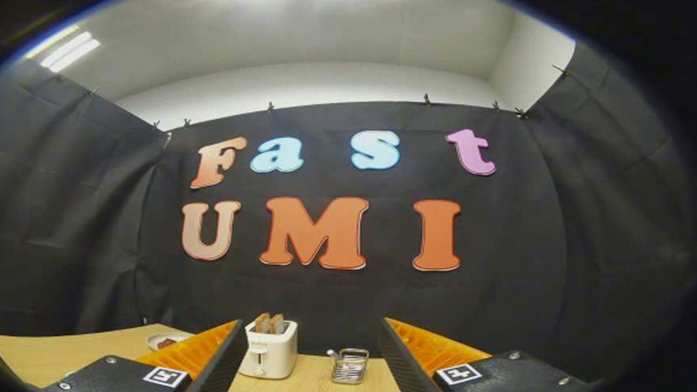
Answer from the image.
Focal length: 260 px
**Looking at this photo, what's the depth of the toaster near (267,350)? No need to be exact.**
~0.47 m.

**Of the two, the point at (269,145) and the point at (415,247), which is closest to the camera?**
The point at (415,247).

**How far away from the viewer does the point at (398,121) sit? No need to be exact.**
~1.02 m.

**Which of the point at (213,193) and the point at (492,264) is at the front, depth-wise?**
The point at (492,264).

